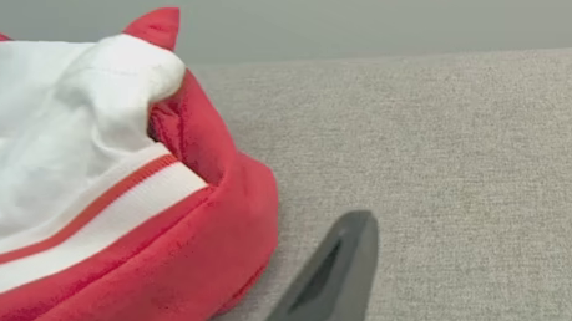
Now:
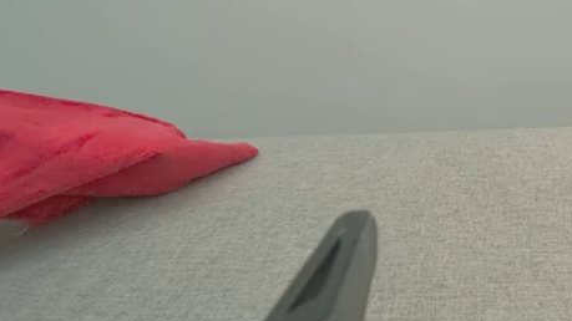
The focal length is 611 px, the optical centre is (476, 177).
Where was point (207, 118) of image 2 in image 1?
hidden
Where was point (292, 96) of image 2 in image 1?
[222, 27]
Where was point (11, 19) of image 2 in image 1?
out of view
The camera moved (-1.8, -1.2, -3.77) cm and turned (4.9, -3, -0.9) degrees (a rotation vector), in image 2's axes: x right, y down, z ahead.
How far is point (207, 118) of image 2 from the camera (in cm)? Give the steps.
In image 1: hidden, so can't triangulate
Estimated depth ≈ 69.3 cm
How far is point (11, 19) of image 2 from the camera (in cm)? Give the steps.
In image 1: out of view, so can't triangulate
Estimated depth ≈ 64.6 cm
